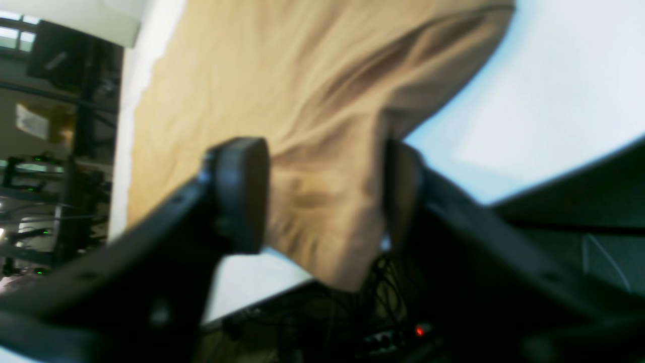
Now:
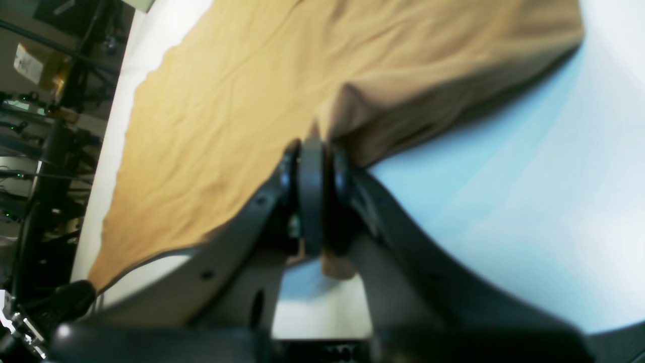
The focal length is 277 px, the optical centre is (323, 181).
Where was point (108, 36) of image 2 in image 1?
[104, 80]
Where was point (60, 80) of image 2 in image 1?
[68, 132]
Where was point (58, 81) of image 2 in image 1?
[66, 133]
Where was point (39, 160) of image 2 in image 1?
[57, 205]
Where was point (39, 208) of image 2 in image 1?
[64, 250]
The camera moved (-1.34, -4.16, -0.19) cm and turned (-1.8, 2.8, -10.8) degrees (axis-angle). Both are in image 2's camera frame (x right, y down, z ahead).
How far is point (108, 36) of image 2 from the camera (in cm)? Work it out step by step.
In image 1: (104, 80)
Lens distortion: small
Without the rotation = (104, 80) rotated by (1.8, -2.8, 10.8) degrees = (103, 23)
Parallax in y = 23 − 36 = -13 px
Pixels from centre = 23 − 181 = -158 px
Depth = (focal length × move down − pixels from centre × move ahead) / parallax = (277 × (-4.16) − (-158) × (-0.19)) / (-13) = (-1152.32 − 30.02) / (-13) = -1182.34 / (-13) = 90.9 cm
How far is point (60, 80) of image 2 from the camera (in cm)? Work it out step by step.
In image 1: (68, 132)
Lens distortion: small
Without the rotation = (68, 132) rotated by (1.8, -2.8, 10.8) degrees = (55, 69)
Parallax in y = 69 − 80 = -11 px
Pixels from centre = 69 − 181 = -112 px
Depth = (focal length × move down − pixels from centre × move ahead) / parallax = (277 × (-4.16) − (-112) × (-0.19)) / (-11) = (-1152.32 − 21.28) / (-11) = -1173.6 / (-11) = 106.7 cm
